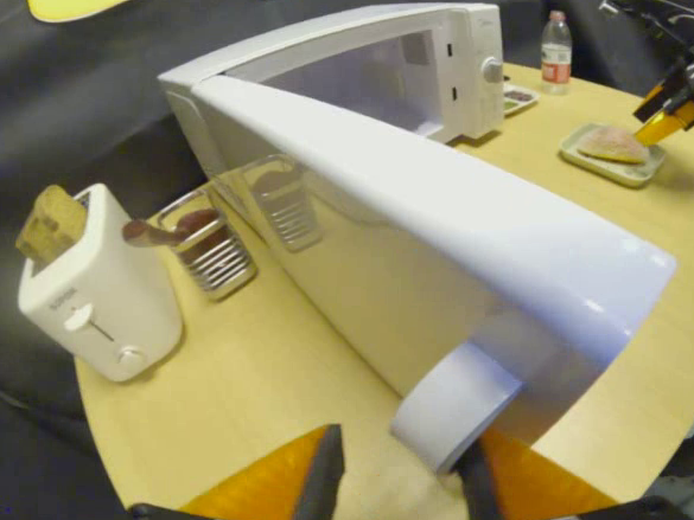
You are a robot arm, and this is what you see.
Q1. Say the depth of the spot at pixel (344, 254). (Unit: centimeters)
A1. 18.3

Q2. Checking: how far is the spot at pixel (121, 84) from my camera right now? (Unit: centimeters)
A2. 50.9

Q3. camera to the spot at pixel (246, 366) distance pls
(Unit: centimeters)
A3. 37.6

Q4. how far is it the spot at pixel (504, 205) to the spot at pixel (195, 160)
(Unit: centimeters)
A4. 69.5

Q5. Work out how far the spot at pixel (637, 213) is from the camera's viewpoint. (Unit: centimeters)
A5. 40.4

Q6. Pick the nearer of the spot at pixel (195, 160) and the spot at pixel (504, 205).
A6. spot at pixel (504, 205)

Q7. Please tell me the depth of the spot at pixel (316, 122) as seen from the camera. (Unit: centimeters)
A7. 16.4

